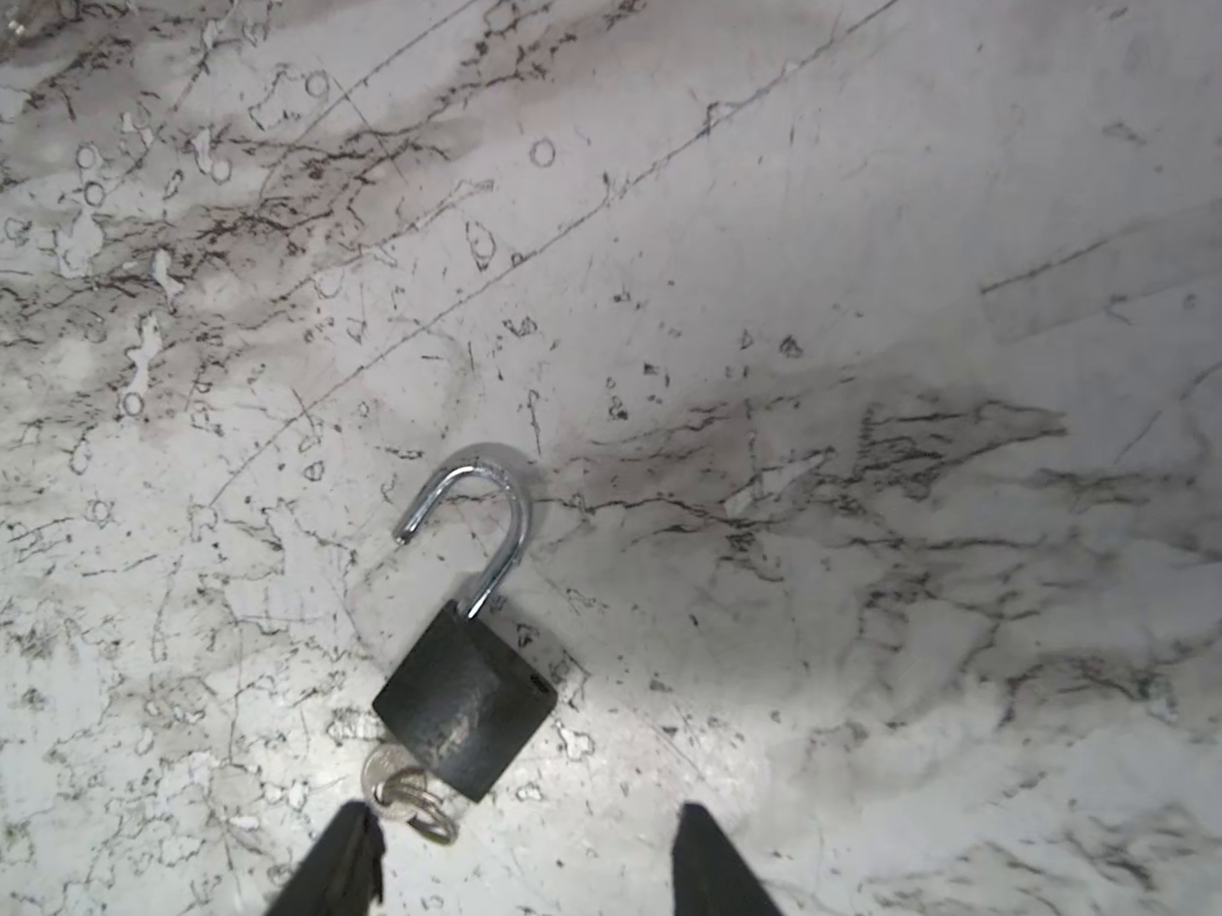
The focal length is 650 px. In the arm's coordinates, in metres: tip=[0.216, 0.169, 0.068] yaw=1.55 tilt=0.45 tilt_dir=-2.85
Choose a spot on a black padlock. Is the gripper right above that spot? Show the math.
Black padlock: pixel (464, 710)
Spot straight below the gripper: (557, 712)
Offset right in the picture ≈ -0.020 m
Offset up in the picture ≈ 0.001 m
Picture right, in the arm's axes = (cos(yaw), sin(yaw)) = (cos(1.55), sin(1.55)) = (0.021, 1.000)
Picture up, in the arm's axes = (-sin(yaw), cos(yaw)) = (-1.000, 0.021)
Move = offset right × picture right + offset up × picture up = -0.020 × (0.021, 1.000) + 0.001 × (-1.000, 0.021) = (-0.001, -0.020) m
Goal = tip + move = (0.216, 0.169) + (-0.001, -0.020) = (0.215, 0.149) m
Length of the move = √((-0.001)² + (-0.020)²) = 0.02002 m
Lined up (within 0.02 m)? 0.02002 ≥ 0.02, so no
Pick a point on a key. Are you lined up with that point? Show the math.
Key: pixel (394, 783)
Spot straight below the gripper: (557, 712)
Offset right in the picture ≈ -0.040 m
Offset up in the picture ≈ -0.021 m
Picture right, in the arm's axes = (cos(yaw), sin(yaw)) = (cos(1.55), sin(1.55)) = (0.021, 1.000)
Picture up, in the arm's axes = (-sin(yaw), cos(yaw)) = (-1.000, 0.021)
Move = offset right × picture right + offset up × picture up = -0.040 × (0.021, 1.000) + (-0.021) × (-1.000, 0.021) = (0.020, -0.040) m
Goal = tip + move = (0.216, 0.169) + (0.020, -0.040) = (0.236, 0.129) m
Length of the move = √(0.020² + (-0.040)²) = 0.045 m
Lined up (within 0.02 m)? 0.045 ≥ 0.02, so no
